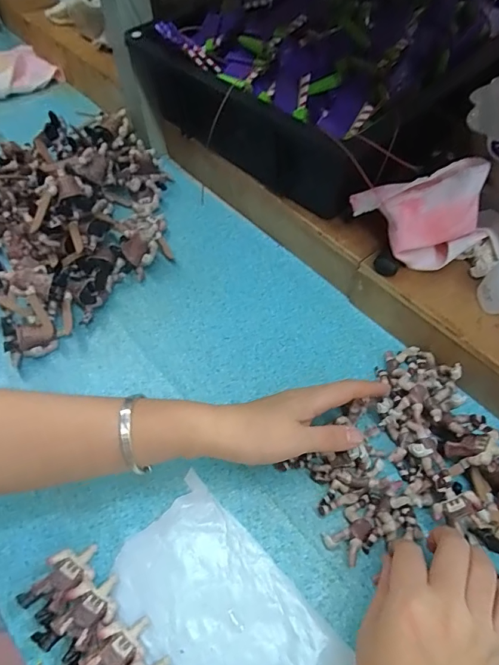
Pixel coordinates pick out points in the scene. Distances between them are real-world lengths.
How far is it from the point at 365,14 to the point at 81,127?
36.1cm

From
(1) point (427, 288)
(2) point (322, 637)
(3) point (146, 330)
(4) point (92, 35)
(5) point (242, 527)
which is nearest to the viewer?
(2) point (322, 637)

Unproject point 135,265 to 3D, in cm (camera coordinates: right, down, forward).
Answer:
(-12.6, -7.3, 48.5)

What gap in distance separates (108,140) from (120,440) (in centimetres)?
43.3

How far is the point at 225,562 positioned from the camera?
0.32 meters

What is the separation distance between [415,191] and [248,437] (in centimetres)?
26.8

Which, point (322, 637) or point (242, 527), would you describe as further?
point (242, 527)

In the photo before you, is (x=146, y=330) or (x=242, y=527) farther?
(x=146, y=330)

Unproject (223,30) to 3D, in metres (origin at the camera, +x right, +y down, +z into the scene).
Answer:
(-0.025, -0.307, 0.464)

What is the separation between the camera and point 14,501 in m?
0.35

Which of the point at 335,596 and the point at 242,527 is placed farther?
the point at 242,527

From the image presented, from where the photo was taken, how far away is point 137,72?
52.5 centimetres

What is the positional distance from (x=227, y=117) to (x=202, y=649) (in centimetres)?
47.0

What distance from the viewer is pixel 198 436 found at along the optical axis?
0.30m

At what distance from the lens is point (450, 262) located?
0.41 metres

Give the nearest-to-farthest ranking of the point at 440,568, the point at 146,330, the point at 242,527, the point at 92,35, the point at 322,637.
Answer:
the point at 440,568 < the point at 322,637 < the point at 242,527 < the point at 146,330 < the point at 92,35

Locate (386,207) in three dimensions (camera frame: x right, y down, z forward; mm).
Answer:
(129, -116, 399)

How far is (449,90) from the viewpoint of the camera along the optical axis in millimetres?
436

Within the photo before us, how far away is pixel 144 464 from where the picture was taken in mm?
307

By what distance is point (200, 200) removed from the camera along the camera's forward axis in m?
0.57

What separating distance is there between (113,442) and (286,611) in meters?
0.18

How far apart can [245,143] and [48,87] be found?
17.56 inches

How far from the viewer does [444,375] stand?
39.5cm
